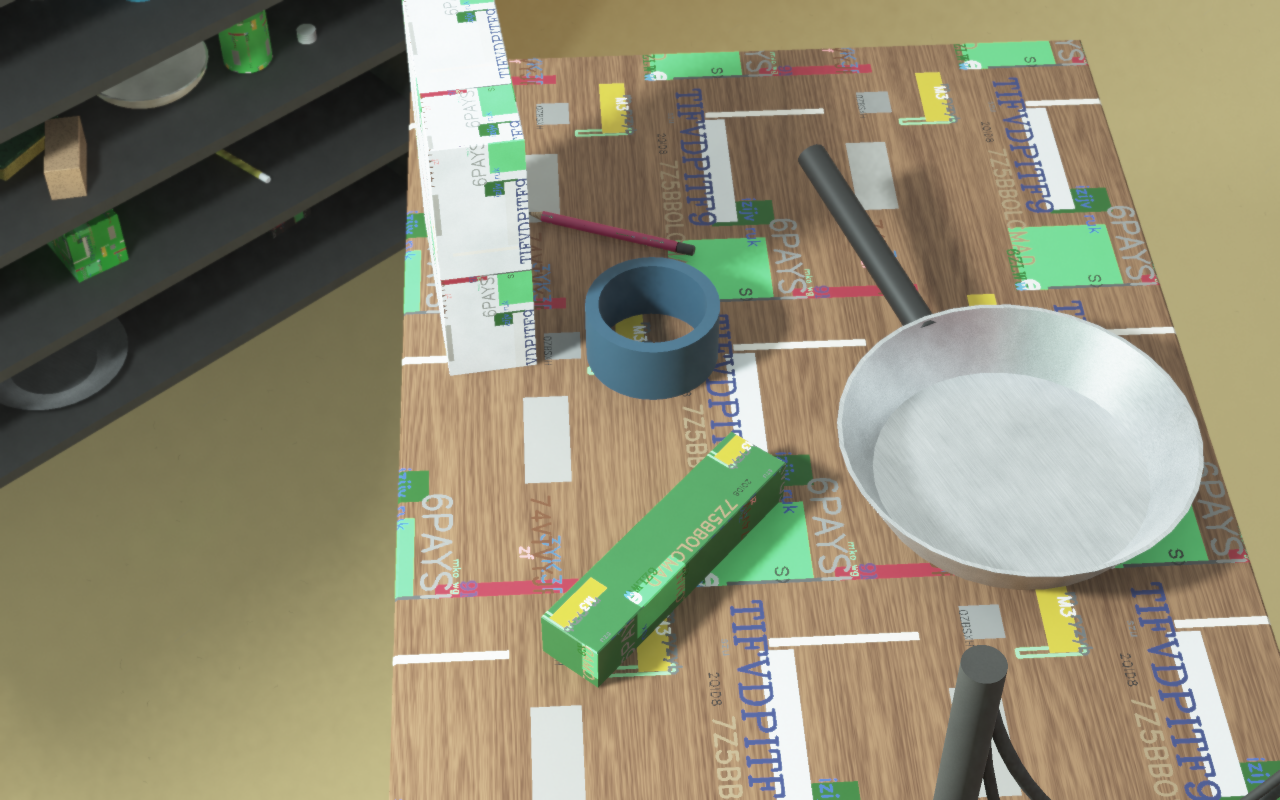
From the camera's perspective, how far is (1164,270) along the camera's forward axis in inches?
111.97

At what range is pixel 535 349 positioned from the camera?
1.445 meters

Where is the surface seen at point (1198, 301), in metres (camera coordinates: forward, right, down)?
(2.803, 0.764, -0.135)

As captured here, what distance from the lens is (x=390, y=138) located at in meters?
2.757

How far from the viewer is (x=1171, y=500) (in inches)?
52.73

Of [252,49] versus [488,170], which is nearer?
[488,170]

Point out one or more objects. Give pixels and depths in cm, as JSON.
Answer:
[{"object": "box", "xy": [472, 182], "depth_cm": 132.2}]

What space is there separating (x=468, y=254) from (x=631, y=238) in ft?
0.666

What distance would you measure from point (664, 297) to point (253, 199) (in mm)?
1319

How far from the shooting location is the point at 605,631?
1.254m

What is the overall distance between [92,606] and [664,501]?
4.348 ft

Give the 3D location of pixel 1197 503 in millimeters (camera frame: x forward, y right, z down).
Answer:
(1371, 373, 69)

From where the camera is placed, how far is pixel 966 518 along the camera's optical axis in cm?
135.7

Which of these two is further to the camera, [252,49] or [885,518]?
[252,49]

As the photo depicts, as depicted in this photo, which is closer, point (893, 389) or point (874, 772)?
point (874, 772)

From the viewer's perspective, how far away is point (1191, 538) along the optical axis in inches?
53.19

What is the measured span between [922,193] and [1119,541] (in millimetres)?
359

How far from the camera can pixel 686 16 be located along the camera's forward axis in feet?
10.609
